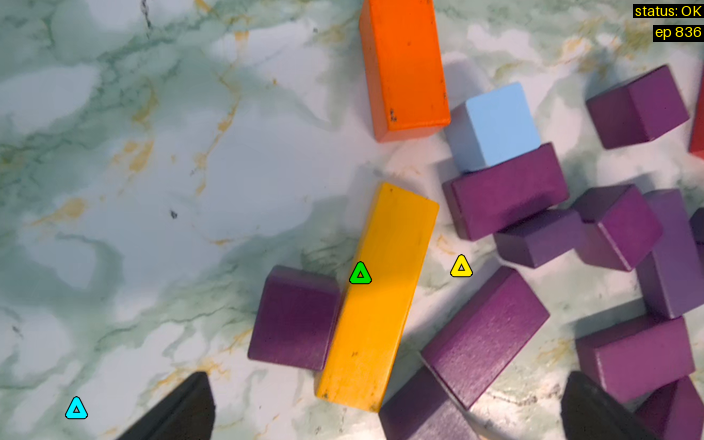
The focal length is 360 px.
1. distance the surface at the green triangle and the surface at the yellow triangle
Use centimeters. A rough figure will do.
Looks like 6 cm.
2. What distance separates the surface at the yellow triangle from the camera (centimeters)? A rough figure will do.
It's 18 cm away.
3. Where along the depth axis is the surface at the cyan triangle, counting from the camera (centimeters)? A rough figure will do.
Depth: 16 cm.
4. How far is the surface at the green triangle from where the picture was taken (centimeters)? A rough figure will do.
16 cm from the camera.
